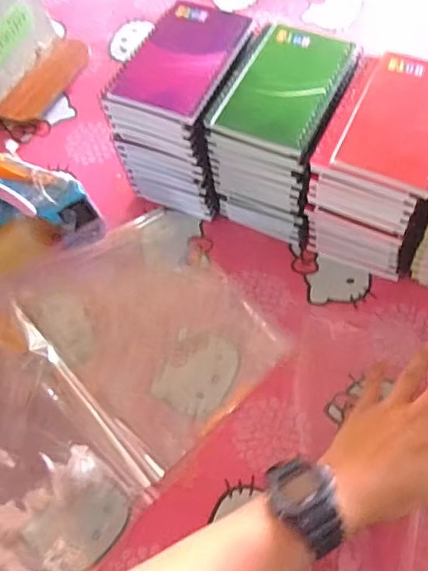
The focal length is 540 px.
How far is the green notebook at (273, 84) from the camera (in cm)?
46.4
